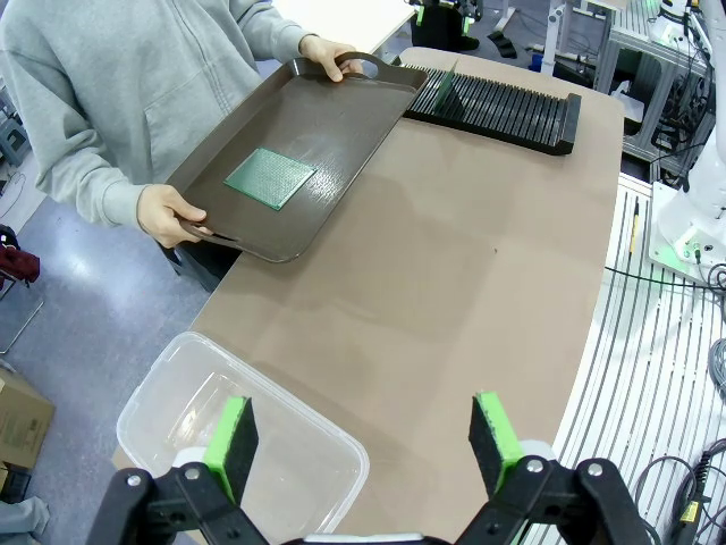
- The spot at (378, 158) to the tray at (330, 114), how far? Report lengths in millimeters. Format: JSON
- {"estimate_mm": 187}
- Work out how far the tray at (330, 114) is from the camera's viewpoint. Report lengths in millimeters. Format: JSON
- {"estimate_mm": 614}
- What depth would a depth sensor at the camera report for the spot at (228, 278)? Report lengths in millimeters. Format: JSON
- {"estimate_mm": 691}
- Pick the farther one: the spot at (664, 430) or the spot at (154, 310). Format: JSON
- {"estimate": "spot at (154, 310)"}
